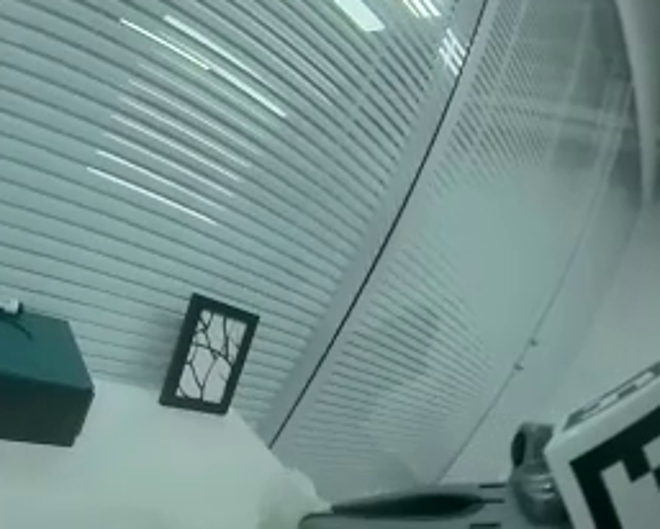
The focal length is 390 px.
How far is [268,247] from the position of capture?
1.890ft

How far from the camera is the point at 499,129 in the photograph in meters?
0.92

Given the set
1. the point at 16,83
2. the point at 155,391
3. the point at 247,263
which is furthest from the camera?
the point at 247,263

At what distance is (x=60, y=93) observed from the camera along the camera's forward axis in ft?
1.10

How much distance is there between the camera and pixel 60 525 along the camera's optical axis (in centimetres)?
17.8

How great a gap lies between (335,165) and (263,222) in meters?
0.15

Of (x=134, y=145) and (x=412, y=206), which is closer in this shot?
(x=134, y=145)

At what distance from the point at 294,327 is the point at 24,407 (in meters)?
0.47

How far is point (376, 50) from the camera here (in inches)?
24.58

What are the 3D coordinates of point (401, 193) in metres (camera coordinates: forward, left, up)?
(0.727, -0.125, 0.122)

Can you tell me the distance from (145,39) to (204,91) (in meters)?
0.09

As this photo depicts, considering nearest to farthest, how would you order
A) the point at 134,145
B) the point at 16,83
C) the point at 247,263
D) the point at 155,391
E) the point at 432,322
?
the point at 16,83 → the point at 134,145 → the point at 155,391 → the point at 247,263 → the point at 432,322

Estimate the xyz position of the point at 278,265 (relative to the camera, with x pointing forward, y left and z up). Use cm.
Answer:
(59.7, 7.5, -0.1)

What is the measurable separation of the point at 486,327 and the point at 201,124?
1.00 meters

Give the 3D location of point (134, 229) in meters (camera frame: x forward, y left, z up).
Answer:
(0.425, 0.222, 0.050)

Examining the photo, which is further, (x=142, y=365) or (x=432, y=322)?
(x=432, y=322)

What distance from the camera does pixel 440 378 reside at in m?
1.09

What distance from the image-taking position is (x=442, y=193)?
0.83 meters

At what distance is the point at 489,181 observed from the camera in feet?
3.08

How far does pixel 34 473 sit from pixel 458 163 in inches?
34.05

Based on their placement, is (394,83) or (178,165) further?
(394,83)

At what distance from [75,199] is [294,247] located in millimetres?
327

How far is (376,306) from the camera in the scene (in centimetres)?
78.6
